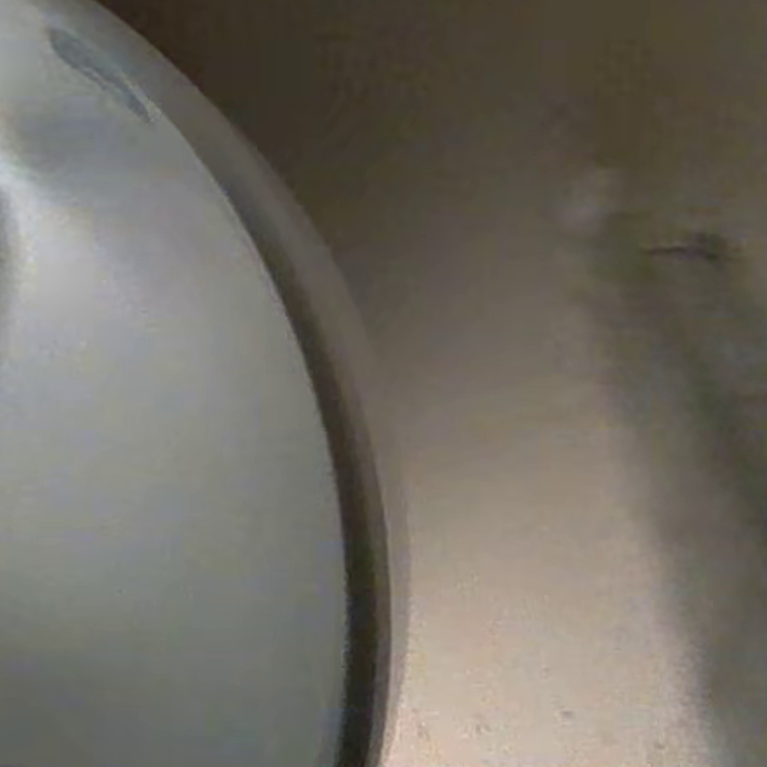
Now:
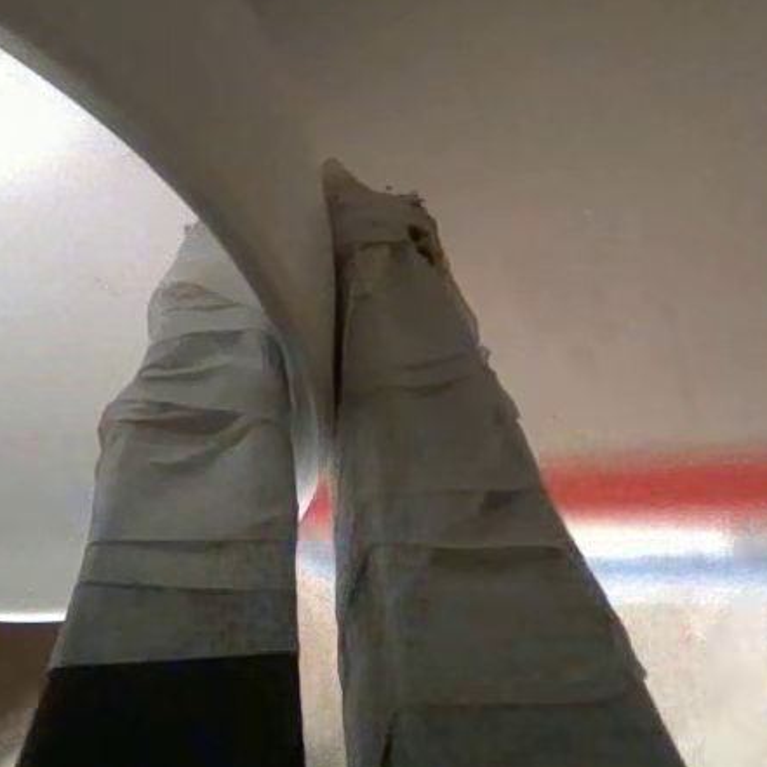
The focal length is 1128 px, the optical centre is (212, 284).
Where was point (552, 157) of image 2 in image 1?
[652, 559]
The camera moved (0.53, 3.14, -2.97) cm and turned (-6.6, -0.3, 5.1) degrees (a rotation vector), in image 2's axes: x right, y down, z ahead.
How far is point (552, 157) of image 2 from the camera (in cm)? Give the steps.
Match in image 1: (652, 559)
Lens distortion: small
With the camera's turn undone = (652, 559) rotated by (6.6, 0.3, -5.1) degrees = (667, 386)
Parallax in y = 386 - 157 = 229 px
Pixels from centre = 386 - 284 = 102 px
Depth = (focal length * move down - pixels from centre * move ahead) / parallax = (1128 * 3.14 - 102 * (-2.97)) / 229 = (3541.92 - (-302.94)) / 229 = 3844.86 / 229 = 16.8 cm
